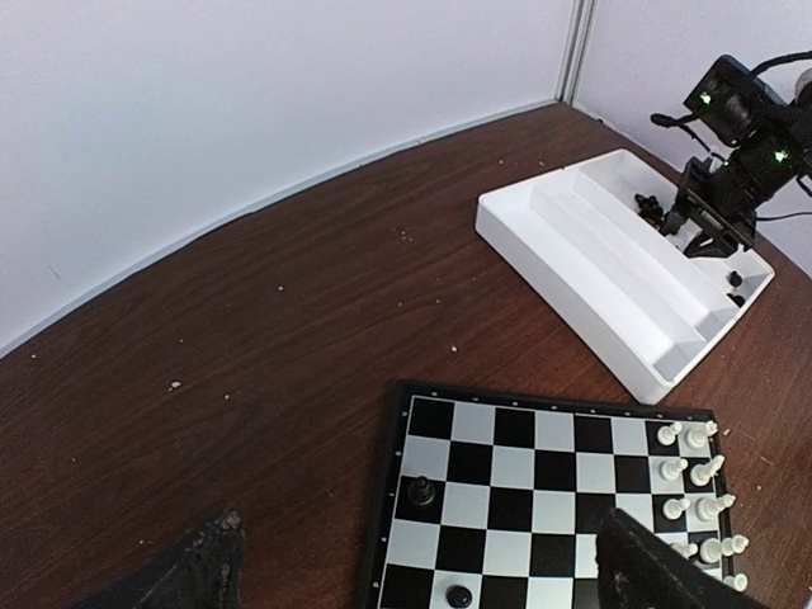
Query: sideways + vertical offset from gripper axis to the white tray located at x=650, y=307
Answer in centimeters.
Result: 23.0 to the right and 6.4 down
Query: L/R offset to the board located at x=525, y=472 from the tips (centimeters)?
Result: 7.5 to the right
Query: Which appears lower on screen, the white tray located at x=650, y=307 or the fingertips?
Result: The fingertips
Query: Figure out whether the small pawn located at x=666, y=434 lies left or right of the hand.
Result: right
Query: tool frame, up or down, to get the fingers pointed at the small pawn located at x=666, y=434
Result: down
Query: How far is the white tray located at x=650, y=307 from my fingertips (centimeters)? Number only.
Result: 38.0
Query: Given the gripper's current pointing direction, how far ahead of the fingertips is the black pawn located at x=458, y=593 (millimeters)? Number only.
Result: 78
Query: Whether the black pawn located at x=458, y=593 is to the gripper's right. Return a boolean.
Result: True
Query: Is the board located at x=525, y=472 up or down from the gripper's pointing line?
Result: down
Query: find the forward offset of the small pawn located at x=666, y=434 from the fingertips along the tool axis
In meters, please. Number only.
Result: 0.170
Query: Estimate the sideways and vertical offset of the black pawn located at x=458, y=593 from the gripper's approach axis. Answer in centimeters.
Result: 2.5 to the right and 17.0 down
